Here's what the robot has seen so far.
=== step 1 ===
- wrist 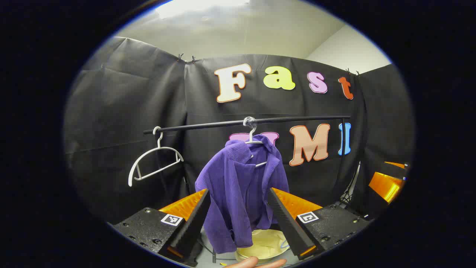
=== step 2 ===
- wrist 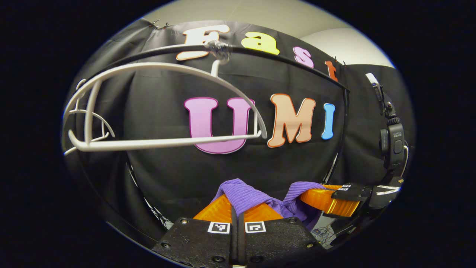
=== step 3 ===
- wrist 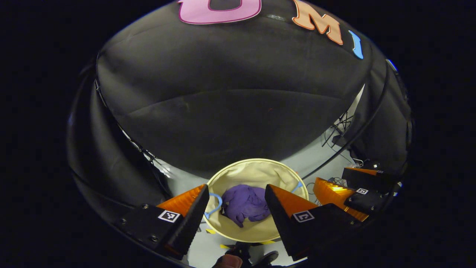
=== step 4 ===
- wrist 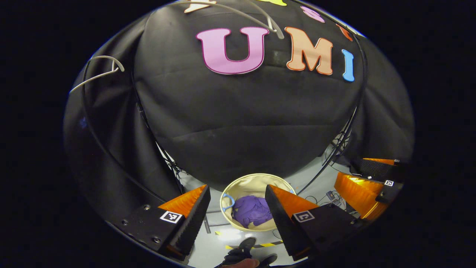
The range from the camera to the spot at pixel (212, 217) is 765 mm.
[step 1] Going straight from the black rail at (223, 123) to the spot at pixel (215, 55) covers 898 mm.
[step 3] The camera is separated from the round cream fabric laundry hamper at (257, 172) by 458 mm.
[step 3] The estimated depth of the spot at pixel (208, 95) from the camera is 354 mm.
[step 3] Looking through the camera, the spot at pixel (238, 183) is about 516 mm away.
